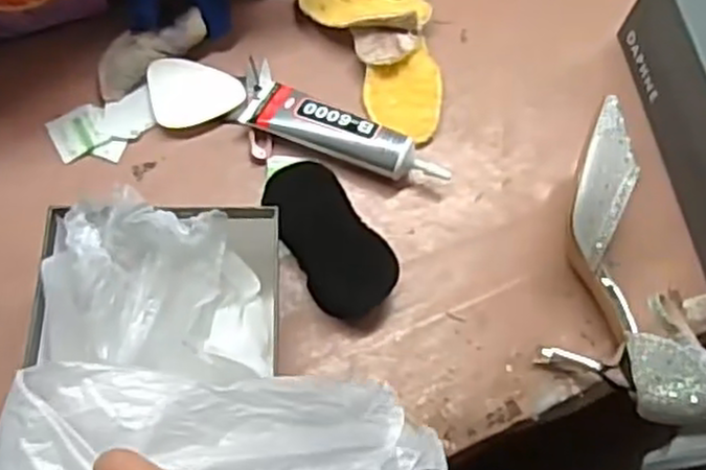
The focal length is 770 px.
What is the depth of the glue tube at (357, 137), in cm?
64.2
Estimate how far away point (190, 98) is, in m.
0.66
